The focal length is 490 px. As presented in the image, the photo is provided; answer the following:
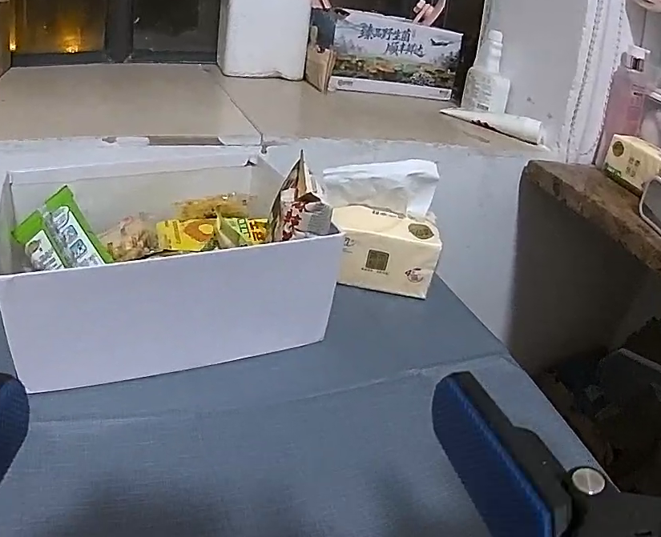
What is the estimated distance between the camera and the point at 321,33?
868 millimetres

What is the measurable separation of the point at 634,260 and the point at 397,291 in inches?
36.19

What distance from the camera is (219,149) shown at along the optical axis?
576mm

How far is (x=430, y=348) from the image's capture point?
49.9 cm

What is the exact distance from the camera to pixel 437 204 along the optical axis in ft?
2.473

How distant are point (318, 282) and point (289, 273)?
0.112ft

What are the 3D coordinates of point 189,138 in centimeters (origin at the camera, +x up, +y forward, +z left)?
(15.6, 55.6, 16.6)

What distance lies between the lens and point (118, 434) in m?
0.334

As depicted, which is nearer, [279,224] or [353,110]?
[279,224]

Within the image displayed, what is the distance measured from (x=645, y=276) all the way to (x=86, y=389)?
136.7 cm

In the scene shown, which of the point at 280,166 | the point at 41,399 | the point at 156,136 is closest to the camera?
the point at 41,399

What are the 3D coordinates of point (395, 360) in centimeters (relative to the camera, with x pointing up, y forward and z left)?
(-8.9, 47.5, -6.5)

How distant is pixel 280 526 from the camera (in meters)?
0.303

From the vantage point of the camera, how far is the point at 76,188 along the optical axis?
0.464 meters

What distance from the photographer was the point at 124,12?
2.872 ft

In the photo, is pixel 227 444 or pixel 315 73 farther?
pixel 315 73

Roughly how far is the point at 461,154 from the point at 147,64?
0.665 m

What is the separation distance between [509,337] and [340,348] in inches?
27.17

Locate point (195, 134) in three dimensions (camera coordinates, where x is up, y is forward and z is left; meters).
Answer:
(0.162, 0.566, 0.160)

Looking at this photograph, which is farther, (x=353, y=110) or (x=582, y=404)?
(x=582, y=404)

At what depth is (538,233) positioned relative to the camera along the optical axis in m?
0.893

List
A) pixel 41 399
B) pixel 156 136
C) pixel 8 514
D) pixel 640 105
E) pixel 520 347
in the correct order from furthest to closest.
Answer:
pixel 520 347, pixel 640 105, pixel 156 136, pixel 41 399, pixel 8 514

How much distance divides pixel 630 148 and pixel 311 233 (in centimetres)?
66.5
